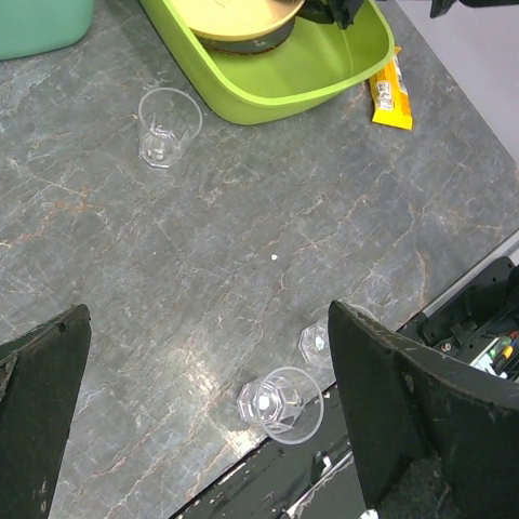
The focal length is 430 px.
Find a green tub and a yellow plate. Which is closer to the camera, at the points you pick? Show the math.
Green tub: pixel (321, 60), depth ≈ 59.6 cm
Yellow plate: pixel (225, 21), depth ≈ 51.1 cm
Comparison: 51.1 < 59.6
Closer to the camera: yellow plate
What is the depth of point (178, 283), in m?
0.441
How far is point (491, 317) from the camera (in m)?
0.497
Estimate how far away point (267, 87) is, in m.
0.553
